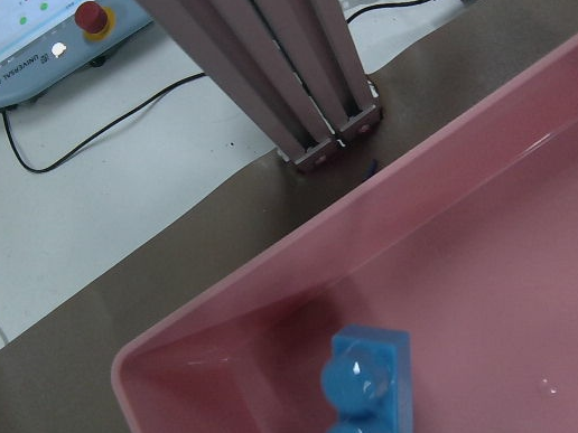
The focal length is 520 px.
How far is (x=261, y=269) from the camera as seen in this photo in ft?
0.770

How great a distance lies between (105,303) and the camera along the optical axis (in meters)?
0.371

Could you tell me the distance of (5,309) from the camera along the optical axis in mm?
526

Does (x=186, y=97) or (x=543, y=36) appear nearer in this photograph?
(x=543, y=36)

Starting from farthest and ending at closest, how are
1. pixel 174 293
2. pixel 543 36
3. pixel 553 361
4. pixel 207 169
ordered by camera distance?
pixel 207 169 → pixel 174 293 → pixel 543 36 → pixel 553 361

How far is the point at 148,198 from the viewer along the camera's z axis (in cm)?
50.5

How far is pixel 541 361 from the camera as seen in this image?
0.908ft

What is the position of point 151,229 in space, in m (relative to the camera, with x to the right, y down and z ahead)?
(-0.128, 0.013, 0.494)

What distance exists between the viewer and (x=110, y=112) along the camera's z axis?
1.791 feet

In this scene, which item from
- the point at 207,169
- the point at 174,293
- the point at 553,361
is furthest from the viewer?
the point at 207,169

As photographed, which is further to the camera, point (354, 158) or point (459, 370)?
point (354, 158)

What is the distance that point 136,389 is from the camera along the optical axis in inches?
9.67

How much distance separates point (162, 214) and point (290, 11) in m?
0.325

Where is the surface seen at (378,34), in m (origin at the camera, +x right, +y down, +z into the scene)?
(0.080, -0.164, 0.463)

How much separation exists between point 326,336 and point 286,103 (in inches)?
5.59

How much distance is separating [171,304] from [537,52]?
284 mm

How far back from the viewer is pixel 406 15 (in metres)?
0.458

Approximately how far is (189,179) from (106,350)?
0.187 metres

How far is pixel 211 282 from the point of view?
0.349 m

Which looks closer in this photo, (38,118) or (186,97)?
(186,97)

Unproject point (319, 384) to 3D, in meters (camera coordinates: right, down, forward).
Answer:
(0.018, 0.100, 0.311)

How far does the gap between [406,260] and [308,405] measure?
0.104 metres

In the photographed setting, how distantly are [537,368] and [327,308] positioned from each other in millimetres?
120
